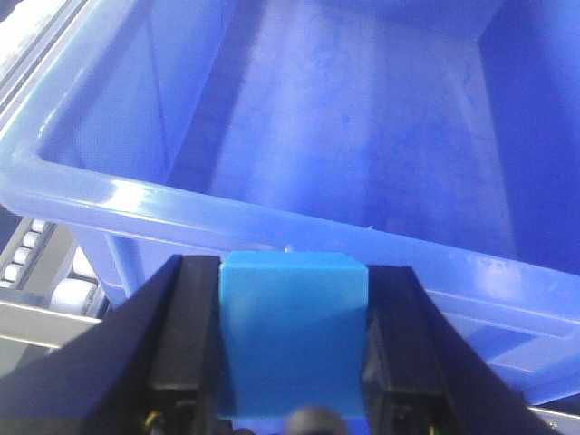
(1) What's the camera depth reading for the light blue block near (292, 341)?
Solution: Roughly 0.102 meters from the viewpoint.
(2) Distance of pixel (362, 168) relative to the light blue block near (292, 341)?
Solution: It's about 0.339 meters.
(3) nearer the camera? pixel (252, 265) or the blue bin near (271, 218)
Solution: Pixel (252, 265) sits closer.
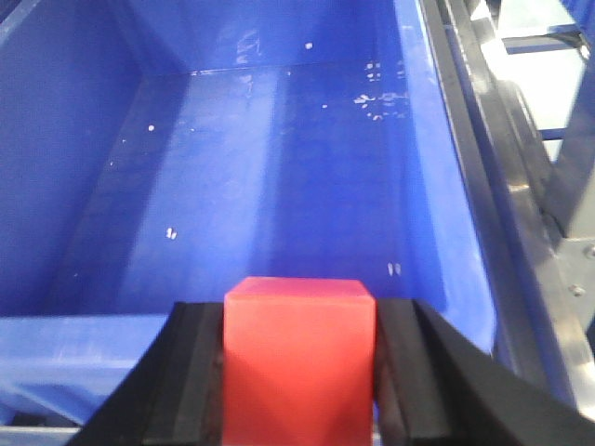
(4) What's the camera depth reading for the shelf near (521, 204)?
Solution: Roughly 0.389 meters from the viewpoint.
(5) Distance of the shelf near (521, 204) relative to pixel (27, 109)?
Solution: It's about 0.429 meters.
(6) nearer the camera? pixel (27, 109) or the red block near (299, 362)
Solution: The red block near (299, 362) sits closer.
